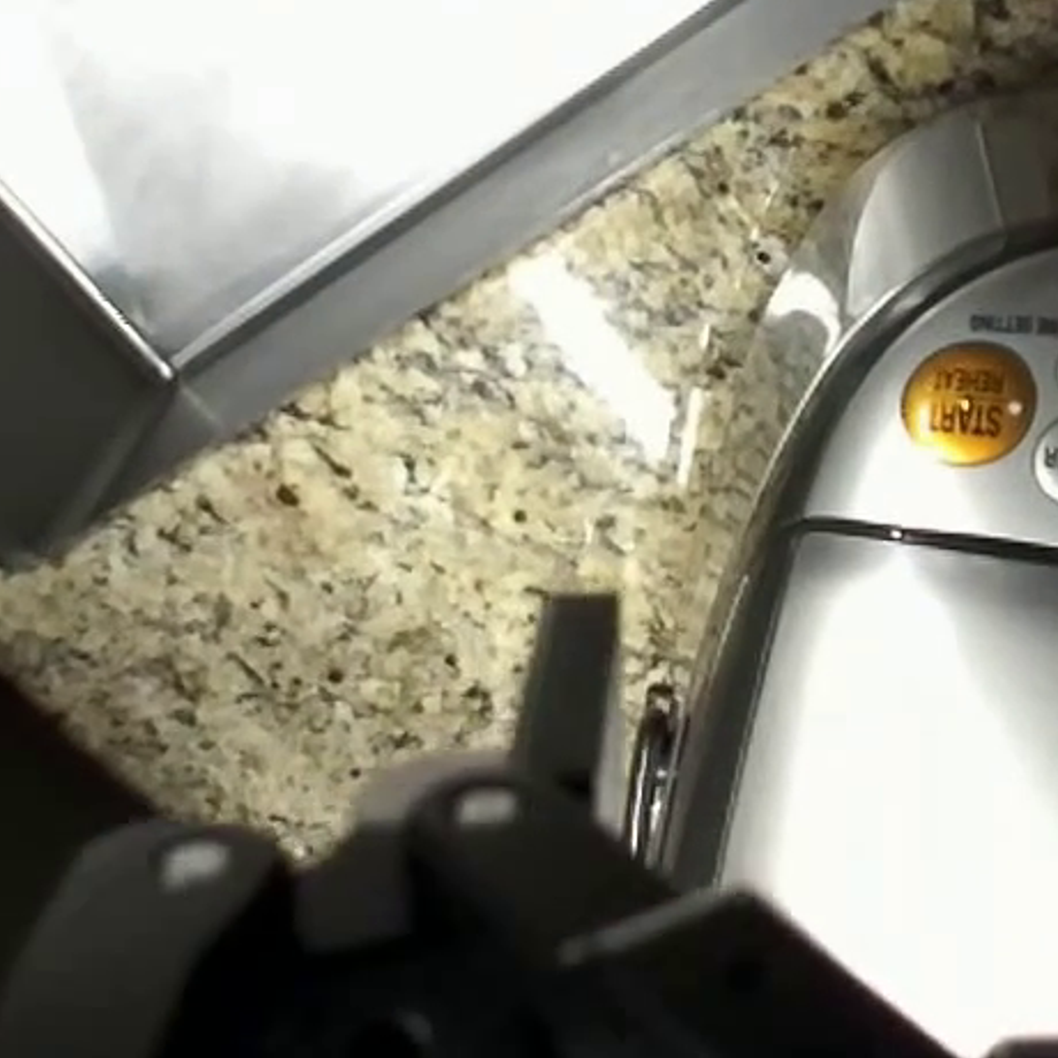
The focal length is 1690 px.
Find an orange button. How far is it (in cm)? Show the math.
Pixel: (969, 396)
Endpoints: (902, 404), (1033, 404)
Size in the image = 1033 - 902 = 131 px
Physical size: about 2.7 cm
Distance = focal length * physical size / size in the image = 1690 * 2.7 / 131 = 34.8 cm
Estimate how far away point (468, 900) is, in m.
0.109
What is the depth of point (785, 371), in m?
0.496
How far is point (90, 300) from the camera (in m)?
0.678
